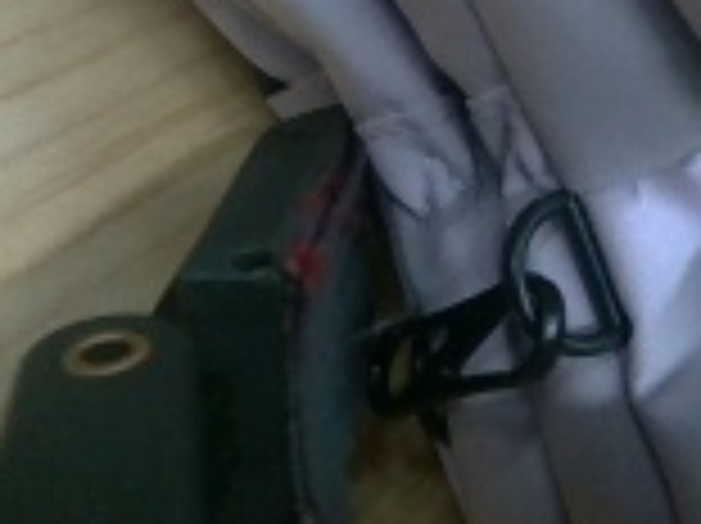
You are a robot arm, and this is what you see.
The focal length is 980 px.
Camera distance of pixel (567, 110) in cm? 7.8
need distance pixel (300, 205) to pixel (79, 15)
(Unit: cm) 4.3
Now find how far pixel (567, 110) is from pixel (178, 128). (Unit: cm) 4.7
